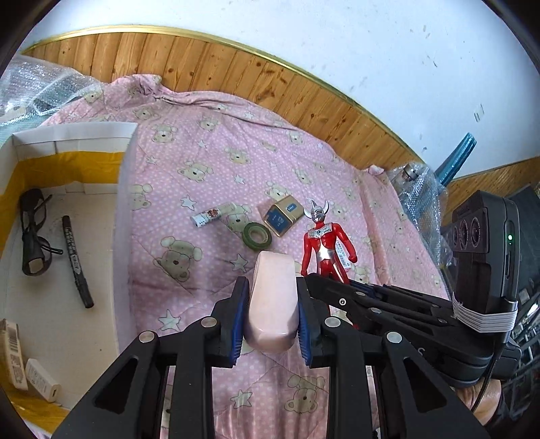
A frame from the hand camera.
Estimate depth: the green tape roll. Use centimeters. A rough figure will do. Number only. 33
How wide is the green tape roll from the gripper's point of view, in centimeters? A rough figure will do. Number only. 5
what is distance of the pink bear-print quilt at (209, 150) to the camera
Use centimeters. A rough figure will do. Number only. 42
